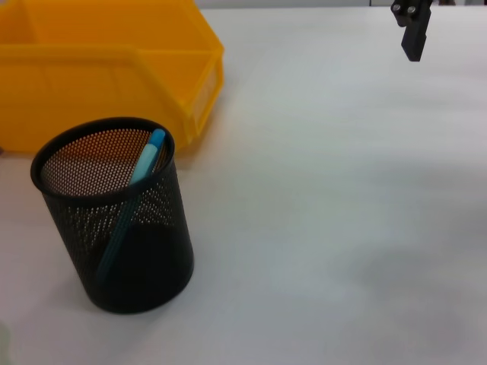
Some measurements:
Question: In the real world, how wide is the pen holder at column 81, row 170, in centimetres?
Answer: The pen holder at column 81, row 170 is roughly 7.4 centimetres across.

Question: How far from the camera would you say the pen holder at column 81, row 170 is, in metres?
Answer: The pen holder at column 81, row 170 sits 0.303 metres from the camera.

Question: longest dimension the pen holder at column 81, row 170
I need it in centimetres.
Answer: End to end, the pen holder at column 81, row 170 spans about 12.7 centimetres.

